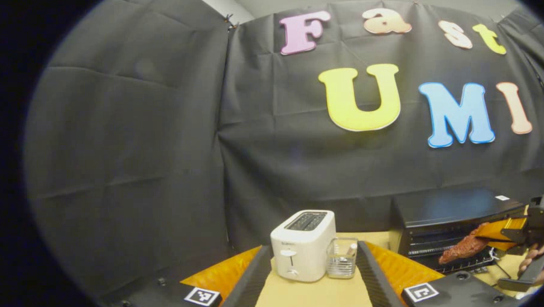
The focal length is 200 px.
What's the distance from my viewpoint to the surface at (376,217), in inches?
24.8 inches
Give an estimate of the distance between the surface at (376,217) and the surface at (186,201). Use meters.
0.718 meters
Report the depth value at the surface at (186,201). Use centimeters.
63.5 centimeters
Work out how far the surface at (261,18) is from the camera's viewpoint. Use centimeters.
97.2 centimeters
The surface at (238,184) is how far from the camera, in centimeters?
86.3 centimeters
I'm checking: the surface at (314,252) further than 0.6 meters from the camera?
Nope
